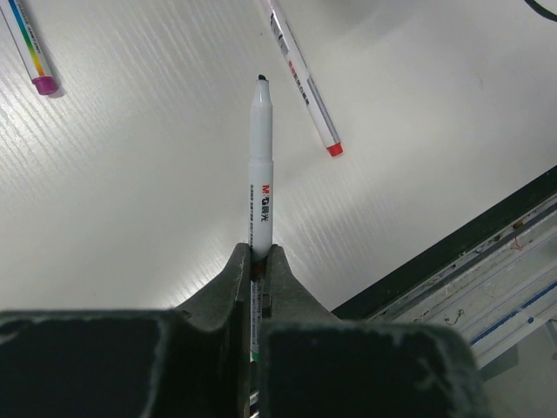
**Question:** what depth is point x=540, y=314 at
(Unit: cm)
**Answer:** ~29.8cm

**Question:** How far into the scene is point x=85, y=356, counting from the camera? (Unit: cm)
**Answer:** ~3.1cm

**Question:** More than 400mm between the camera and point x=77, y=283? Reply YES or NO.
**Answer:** NO

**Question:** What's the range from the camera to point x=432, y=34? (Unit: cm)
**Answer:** ~24.1cm

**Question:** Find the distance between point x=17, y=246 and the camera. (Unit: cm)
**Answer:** ~20.2cm

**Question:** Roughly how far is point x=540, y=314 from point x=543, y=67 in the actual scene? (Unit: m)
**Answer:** ~0.209m

